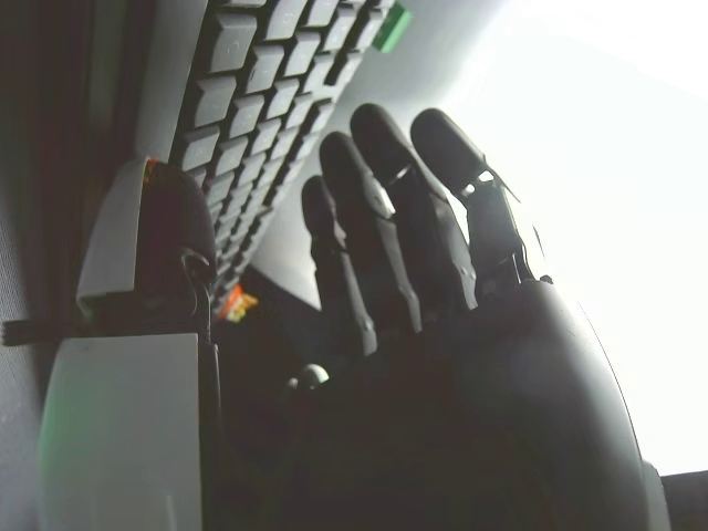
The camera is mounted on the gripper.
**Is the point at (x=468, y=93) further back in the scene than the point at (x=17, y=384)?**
Yep

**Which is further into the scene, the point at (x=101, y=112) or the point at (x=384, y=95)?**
The point at (x=384, y=95)

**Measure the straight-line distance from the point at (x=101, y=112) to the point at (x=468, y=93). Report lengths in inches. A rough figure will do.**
14 inches

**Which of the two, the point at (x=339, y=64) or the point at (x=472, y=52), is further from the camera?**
The point at (x=472, y=52)

